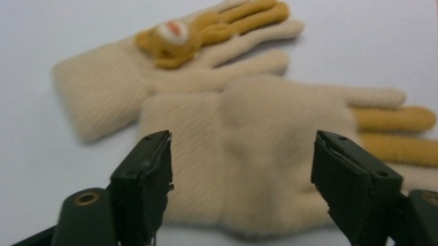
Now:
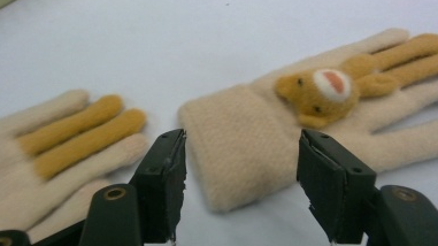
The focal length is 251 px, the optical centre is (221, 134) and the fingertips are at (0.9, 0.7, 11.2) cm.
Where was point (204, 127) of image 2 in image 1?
[71, 76]
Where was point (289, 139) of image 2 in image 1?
[141, 77]
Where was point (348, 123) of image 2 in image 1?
[196, 63]
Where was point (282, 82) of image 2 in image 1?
[139, 37]
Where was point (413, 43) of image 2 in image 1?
[251, 2]
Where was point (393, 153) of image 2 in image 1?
[228, 78]
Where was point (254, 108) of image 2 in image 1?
[115, 58]
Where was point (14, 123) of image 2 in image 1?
out of view
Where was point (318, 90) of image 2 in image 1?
[161, 36]
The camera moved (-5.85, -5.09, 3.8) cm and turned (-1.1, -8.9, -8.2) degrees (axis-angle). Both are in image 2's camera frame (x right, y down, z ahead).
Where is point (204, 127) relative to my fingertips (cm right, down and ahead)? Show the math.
Match in image 1: (71, 76)
Lens distortion: small
Without the rotation = (71, 76) rotated by (1.1, 8.9, 8.2) degrees = (128, 59)
Parallax in x = 128 - 204 = -76 px
Pixels from centre = 128 - 221 = -93 px
Depth = (focal length * move right - pixels from centre * move ahead) / parallax = (251 * (-5.85) - (-93) * 3.8) / (-76) = (-1468.35 - (-353.4)) / (-76) = -1114.95 / (-76) = 14.7 cm
Right of the camera = (x - centre x) * depth / focal length = (204 - 221) * 14.7 / 251 = -1.0 cm
Down from the camera = (y - centre y) * depth / focal length = (127 - 134) * 14.7 / 251 = -0.4 cm
Offset = (right, down, depth) - fingertips = (-1.0, -0.4, 14.7) - (0.9, 0.7, 11.2) = (-1.9, -1.1, 3.5) cm
Is that point where the fingertips would close? no
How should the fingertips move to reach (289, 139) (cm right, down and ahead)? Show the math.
Match in image 1: (141, 77)
Lens distortion: small
Without the rotation = (141, 77) rotated by (1.1, 8.9, 8.2) degrees = (191, 66)
Parallax in x = 191 - 289 = -98 px
Pixels from centre = 191 - 221 = -30 px
Depth = (focal length * move right - pixels from centre * move ahead) / parallax = (251 * (-5.85) - (-30) * 3.8) / (-98) = (-1468.35 - (-114)) / (-98) = -1354.35 / (-98) = 13.8 cm
Right of the camera = (x - centre x) * depth / focal length = (289 - 221) * 13.8 / 251 = 3.7 cm
Down from the camera = (y - centre y) * depth / focal length = (139 - 134) * 13.8 / 251 = 0.3 cm
Offset = (right, down, depth) - fingertips = (3.7, 0.3, 13.8) - (0.9, 0.7, 11.2) = (2.8, -0.4, 2.6) cm
Is that point where the fingertips would close? no
